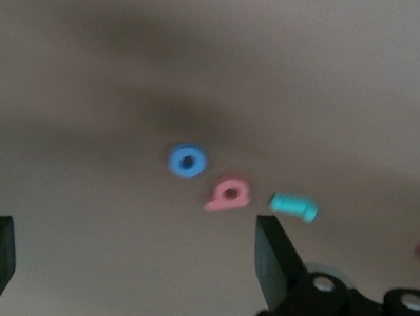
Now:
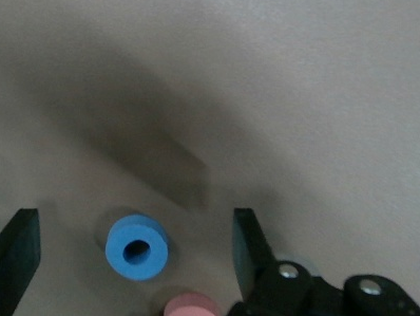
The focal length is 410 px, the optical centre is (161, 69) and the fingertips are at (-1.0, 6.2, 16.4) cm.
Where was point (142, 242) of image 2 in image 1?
[190, 157]
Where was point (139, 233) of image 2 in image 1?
[188, 152]
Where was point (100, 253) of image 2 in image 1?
[164, 168]
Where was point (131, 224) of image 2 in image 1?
[183, 148]
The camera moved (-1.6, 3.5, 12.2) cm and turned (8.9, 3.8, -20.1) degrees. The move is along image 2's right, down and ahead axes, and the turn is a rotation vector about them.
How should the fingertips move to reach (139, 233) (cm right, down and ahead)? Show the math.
Match in image 1: (188, 152)
Lens distortion: small, but there's too little parallax to triangulate reliably
Estimated depth ≈ 16.0 cm
Right of the camera = (x - centre x) * depth / focal length = (139 - 161) * 16.0 / 410 = -0.9 cm
Down from the camera = (y - centre y) * depth / focal length = (233 - 69) * 16.0 / 410 = 6.4 cm
Offset = (right, down, depth) - fingertips = (-0.9, 6.4, 16.0) - (-1.0, 6.2, 16.4) = (0.1, 0.2, -0.4) cm
Between the fingers? yes
